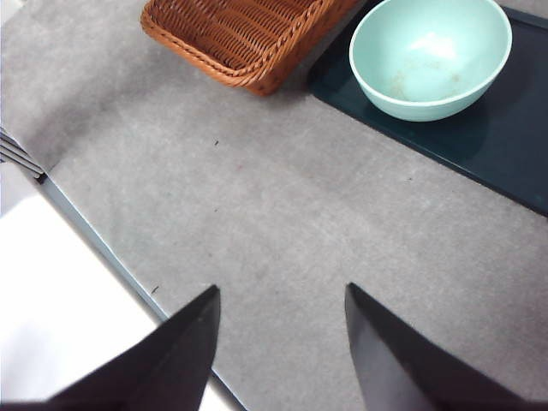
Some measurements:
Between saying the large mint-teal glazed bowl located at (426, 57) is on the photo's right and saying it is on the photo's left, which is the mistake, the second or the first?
the second
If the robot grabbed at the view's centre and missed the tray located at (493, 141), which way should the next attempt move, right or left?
right
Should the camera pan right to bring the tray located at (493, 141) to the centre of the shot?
yes
